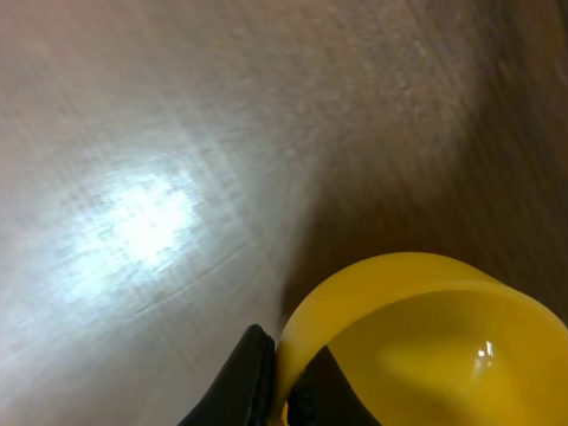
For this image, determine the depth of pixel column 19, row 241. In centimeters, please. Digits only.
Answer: 10.7
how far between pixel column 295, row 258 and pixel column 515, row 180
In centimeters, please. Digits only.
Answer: 5.8
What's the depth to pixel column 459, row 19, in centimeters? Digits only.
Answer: 8.7
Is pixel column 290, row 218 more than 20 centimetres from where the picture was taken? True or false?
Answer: False
